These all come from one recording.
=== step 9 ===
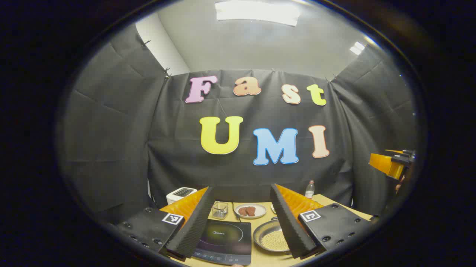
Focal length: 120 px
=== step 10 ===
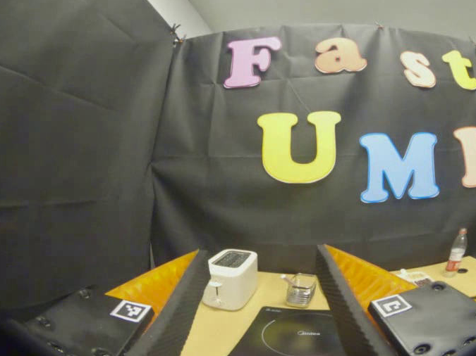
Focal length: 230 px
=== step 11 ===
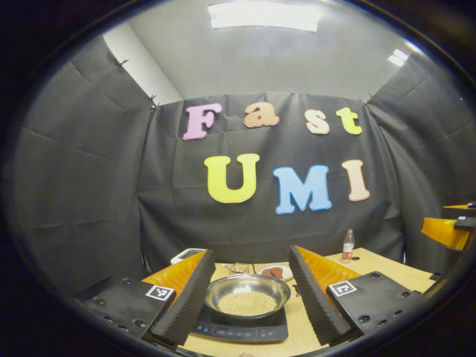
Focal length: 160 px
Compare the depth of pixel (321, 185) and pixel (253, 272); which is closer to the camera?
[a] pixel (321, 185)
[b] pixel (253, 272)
[b]
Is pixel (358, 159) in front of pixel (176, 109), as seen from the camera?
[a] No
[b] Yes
[b]
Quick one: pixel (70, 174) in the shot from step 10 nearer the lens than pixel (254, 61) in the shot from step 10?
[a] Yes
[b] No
[a]
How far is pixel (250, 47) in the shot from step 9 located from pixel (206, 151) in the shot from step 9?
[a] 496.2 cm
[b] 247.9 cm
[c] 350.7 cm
[b]
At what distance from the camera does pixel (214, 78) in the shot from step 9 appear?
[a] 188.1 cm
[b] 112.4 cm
[b]
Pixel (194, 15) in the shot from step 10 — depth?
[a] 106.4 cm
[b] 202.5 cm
[b]
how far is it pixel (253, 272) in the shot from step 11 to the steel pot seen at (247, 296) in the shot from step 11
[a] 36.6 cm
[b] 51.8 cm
[a]
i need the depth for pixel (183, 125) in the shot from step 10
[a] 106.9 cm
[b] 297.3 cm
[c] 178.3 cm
[a]
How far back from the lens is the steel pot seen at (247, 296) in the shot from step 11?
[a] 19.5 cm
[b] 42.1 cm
[b]
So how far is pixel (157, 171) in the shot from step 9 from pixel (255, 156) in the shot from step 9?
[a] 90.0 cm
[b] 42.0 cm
[a]
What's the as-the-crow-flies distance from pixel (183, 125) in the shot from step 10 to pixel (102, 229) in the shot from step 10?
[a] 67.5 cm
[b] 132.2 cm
[a]
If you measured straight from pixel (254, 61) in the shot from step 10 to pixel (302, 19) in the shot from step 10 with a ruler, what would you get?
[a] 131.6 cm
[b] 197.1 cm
[b]
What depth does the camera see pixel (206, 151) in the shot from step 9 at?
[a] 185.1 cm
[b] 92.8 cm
[b]
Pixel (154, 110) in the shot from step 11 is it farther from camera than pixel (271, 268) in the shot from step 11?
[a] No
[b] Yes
[b]
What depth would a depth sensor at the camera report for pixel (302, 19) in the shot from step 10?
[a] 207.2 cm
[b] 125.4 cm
[a]
